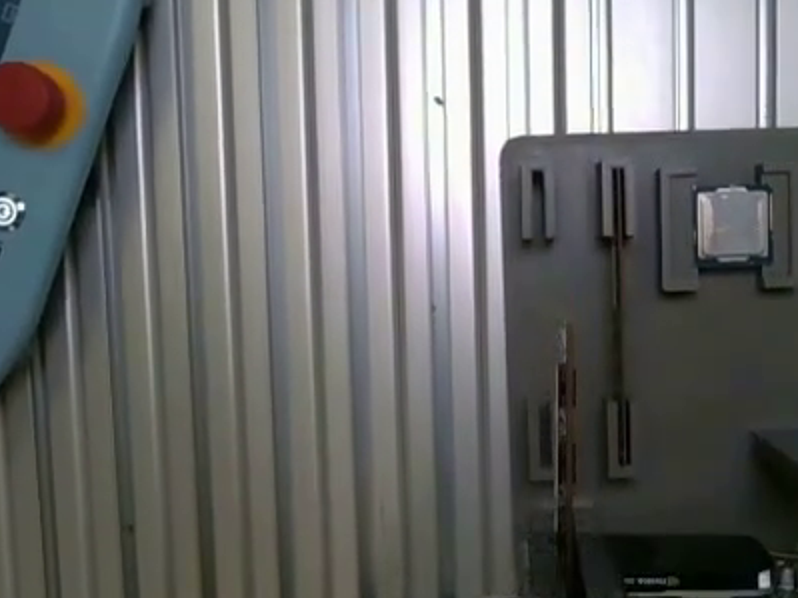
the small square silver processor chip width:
33 mm
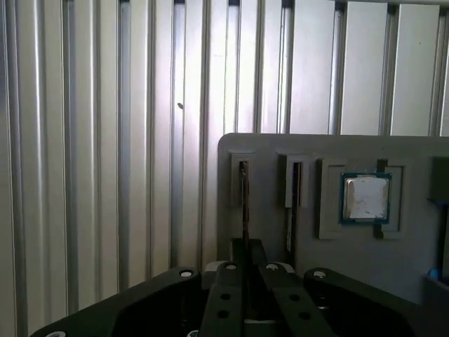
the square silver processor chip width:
32 mm
